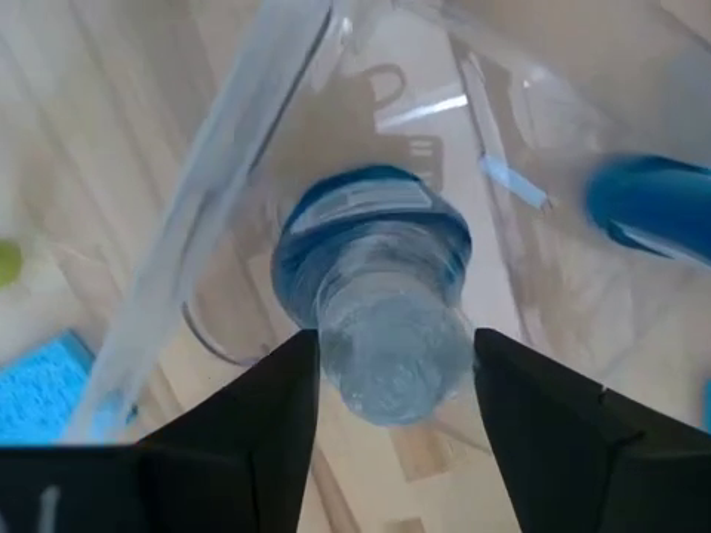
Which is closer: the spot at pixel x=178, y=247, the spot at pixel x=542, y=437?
the spot at pixel x=542, y=437
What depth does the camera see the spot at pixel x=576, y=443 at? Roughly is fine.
65 mm
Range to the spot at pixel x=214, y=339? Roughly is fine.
275 mm
